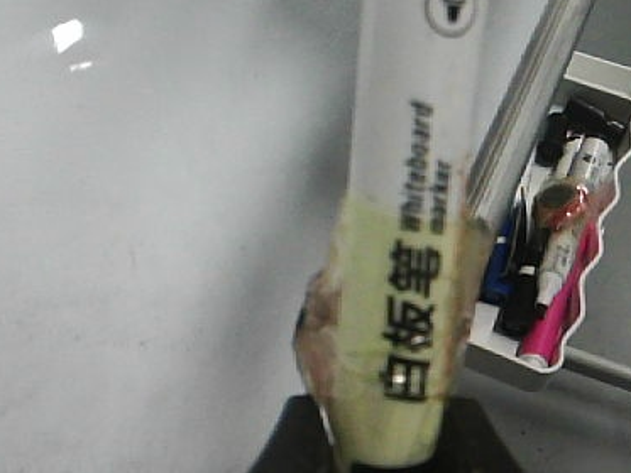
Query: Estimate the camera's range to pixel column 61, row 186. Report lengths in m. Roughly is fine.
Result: Estimated at 0.17 m.
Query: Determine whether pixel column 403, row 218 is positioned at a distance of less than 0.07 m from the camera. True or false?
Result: false
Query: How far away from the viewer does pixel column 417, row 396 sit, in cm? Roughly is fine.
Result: 9 cm or so.
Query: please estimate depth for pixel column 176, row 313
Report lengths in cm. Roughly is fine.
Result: 18 cm, roughly.
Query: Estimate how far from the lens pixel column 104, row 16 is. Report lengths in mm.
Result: It's about 180 mm away.
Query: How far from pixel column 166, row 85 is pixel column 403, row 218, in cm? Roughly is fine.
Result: Somewhere around 11 cm.
